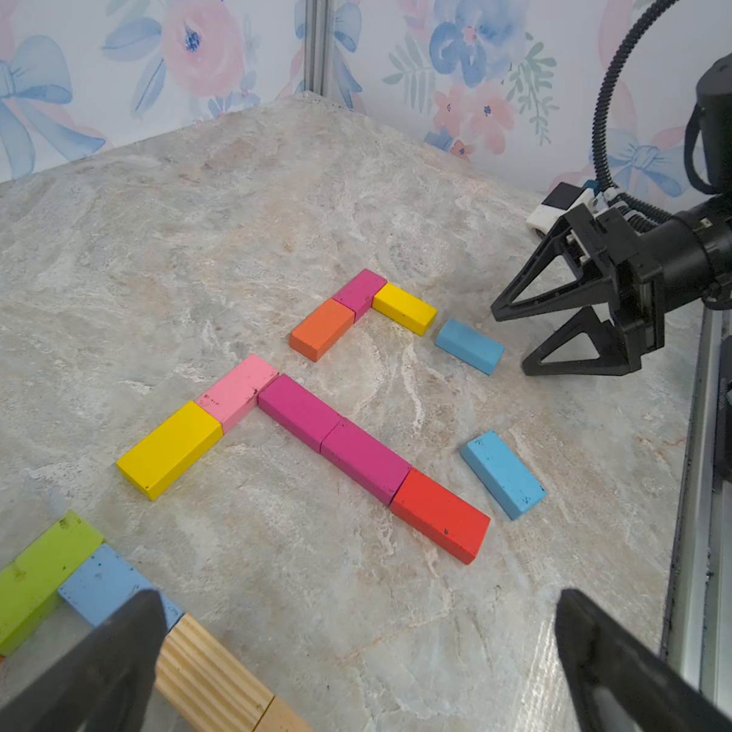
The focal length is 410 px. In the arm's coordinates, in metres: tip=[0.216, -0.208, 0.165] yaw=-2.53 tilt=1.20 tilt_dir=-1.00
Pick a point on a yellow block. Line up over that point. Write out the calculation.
Yellow block: pixel (160, 459)
Spot straight below the gripper: (325, 692)
Offset right in the image ≈ -0.114 m
Offset up in the image ≈ 0.111 m
Image right, in the arm's axes = (cos(yaw), sin(yaw)) = (cos(-2.53), sin(-2.53)) = (-0.819, -0.574)
Image up, in the arm's axes = (-sin(yaw), cos(yaw)) = (0.574, -0.819)
Move = offset right · image right + offset up · image up = -0.114 · (-0.819, -0.574) + 0.111 · (0.574, -0.819) = (0.157, -0.025) m
New position = tip + move = (0.216, -0.208) + (0.157, -0.025) = (0.373, -0.233) m
Distance to move = √(0.157² + (-0.025)²) = 0.159 m
Lined up before the move (within 0.02 m)? 0.159 ≥ 0.02, so no
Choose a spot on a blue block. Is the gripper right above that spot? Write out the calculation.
Blue block: pixel (518, 491)
Spot straight below the gripper: (325, 692)
Offset right in the image ≈ 0.127 m
Offset up in the image ≈ 0.106 m
Image right, in the arm's axes = (cos(yaw), sin(yaw)) = (cos(-2.53), sin(-2.53)) = (-0.819, -0.574)
Image up, in the arm's axes = (-sin(yaw), cos(yaw)) = (0.574, -0.819)
Move = offset right · image right + offset up · image up = 0.127 · (-0.819, -0.574) + 0.106 · (0.574, -0.819) = (-0.043, -0.160) m
New position = tip + move = (0.216, -0.208) + (-0.043, -0.160) = (0.173, -0.368) m
Distance to move = √((-0.043)² + (-0.160)²) = 0.166 m
Lined up (within 0.02 m)? 0.166 ≥ 0.02, so no
